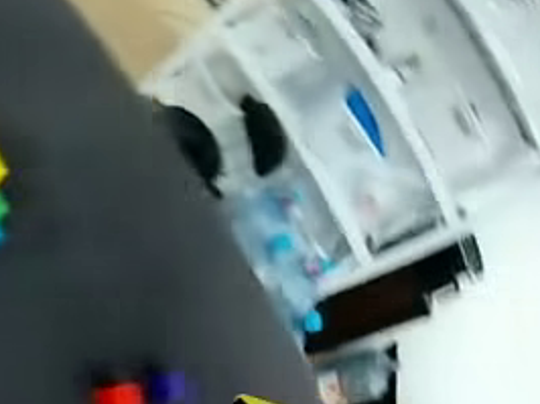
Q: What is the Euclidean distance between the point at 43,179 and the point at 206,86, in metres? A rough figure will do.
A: 1.4
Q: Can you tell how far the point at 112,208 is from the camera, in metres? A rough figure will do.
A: 0.5
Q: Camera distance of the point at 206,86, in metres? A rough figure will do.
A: 1.8
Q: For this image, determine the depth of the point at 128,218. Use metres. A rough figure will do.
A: 0.5
